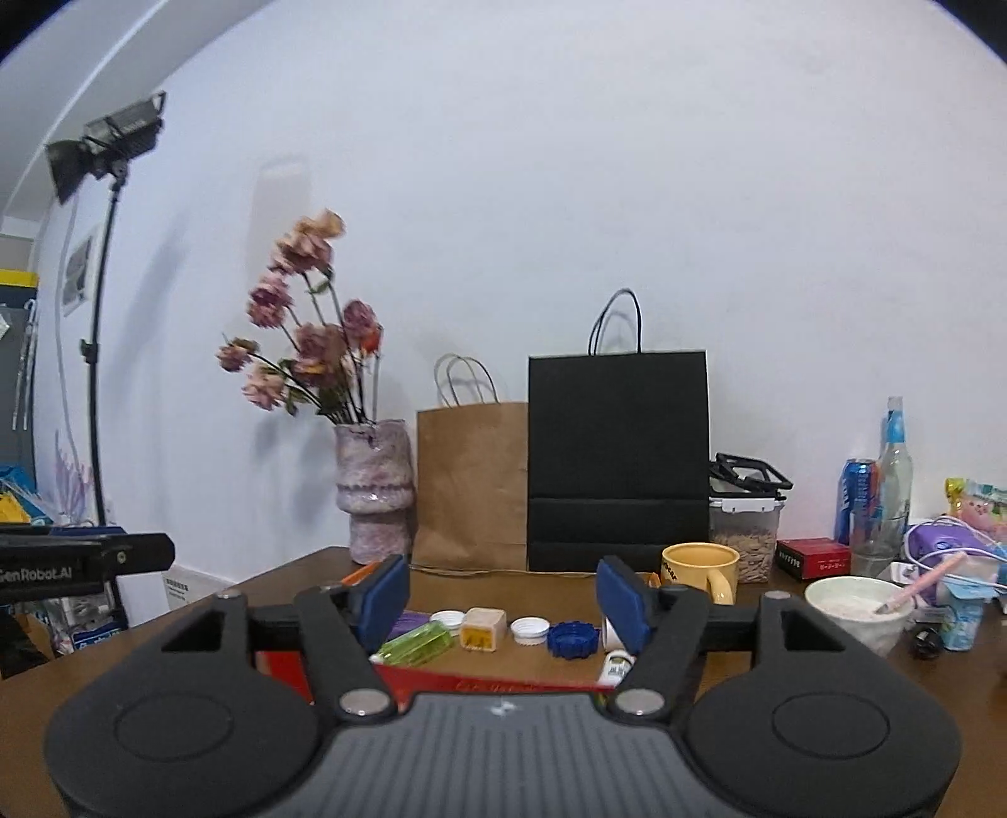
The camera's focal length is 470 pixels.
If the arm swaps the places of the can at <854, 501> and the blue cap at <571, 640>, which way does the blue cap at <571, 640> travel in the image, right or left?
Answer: right
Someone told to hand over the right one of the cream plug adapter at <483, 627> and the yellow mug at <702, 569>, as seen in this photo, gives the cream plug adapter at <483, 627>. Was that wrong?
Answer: yes
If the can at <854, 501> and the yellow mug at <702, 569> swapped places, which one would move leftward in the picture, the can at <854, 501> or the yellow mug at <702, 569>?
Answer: the can
